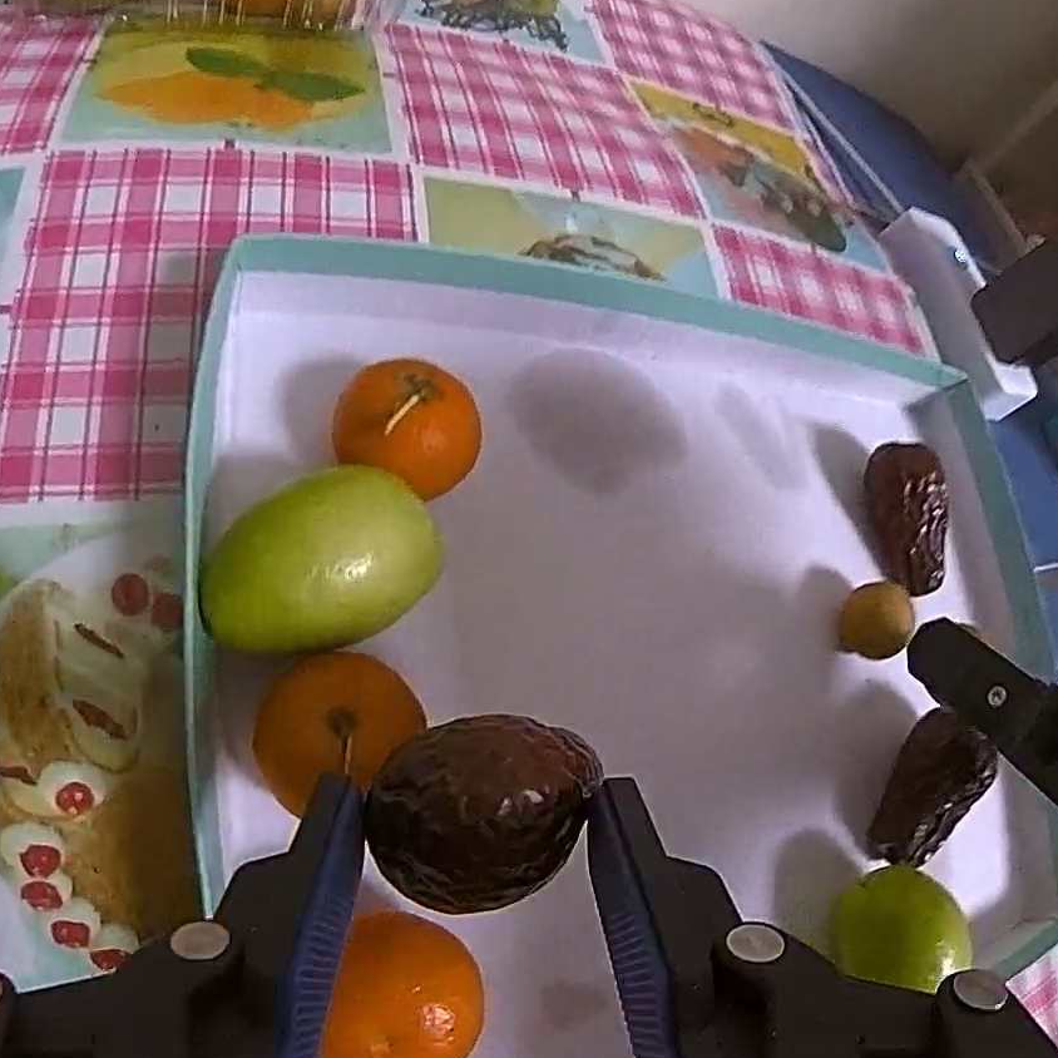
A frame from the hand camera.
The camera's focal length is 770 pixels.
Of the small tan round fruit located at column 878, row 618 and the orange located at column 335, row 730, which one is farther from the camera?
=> Between the orange located at column 335, row 730 and the small tan round fruit located at column 878, row 618, the more distant from the lens is the small tan round fruit.
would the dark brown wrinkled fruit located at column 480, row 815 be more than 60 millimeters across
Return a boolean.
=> false
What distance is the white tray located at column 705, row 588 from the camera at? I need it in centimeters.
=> Measured from the camera, the white tray located at column 705, row 588 is 22.3 centimeters away.
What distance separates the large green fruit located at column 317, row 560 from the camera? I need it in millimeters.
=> The range from the camera to the large green fruit located at column 317, row 560 is 150 millimeters.
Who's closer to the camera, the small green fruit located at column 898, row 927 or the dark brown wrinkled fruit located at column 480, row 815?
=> Of the two, the small green fruit located at column 898, row 927 and the dark brown wrinkled fruit located at column 480, row 815, the one nearest the camera is the dark brown wrinkled fruit.
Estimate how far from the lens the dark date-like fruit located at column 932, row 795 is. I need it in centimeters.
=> The dark date-like fruit located at column 932, row 795 has a depth from the camera of 20.0 centimeters.
